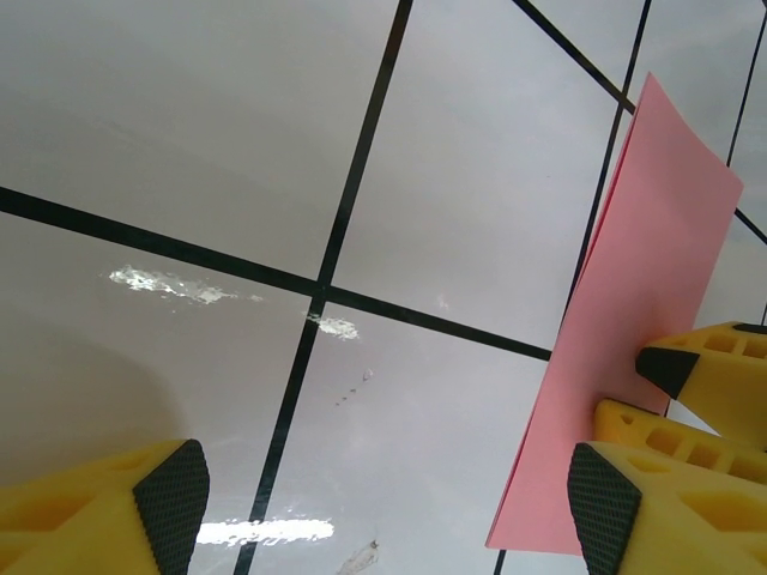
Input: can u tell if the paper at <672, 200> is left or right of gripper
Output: The answer is right.
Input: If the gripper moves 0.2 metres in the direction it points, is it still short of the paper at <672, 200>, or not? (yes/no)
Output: no
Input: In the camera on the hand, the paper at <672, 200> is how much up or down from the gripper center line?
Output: Offset is 0.015 metres up.
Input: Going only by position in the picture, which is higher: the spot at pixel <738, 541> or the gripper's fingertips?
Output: The gripper's fingertips are higher in the picture.
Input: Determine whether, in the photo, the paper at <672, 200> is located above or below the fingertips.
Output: The paper at <672, 200> appears above the fingertips in the photo.
